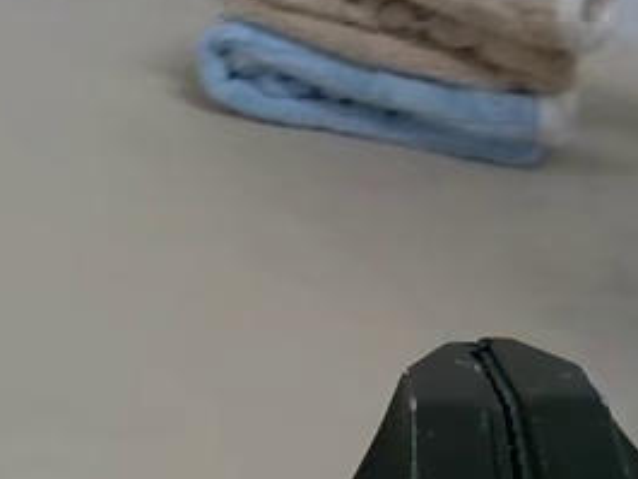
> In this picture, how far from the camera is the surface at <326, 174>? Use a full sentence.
The surface at <326, 174> lies at roughly 36.3 centimetres from the camera.
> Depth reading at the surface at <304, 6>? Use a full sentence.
The scene depth at the surface at <304, 6> is 39.8 centimetres.
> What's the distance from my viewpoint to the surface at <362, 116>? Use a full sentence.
The surface at <362, 116> is at a depth of 40.0 centimetres.
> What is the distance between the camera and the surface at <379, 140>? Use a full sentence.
By my estimate, the surface at <379, 140> is 40.1 centimetres from the camera.
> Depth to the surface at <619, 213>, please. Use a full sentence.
Along the camera's viewing axis, the surface at <619, 213> is 35.8 centimetres out.
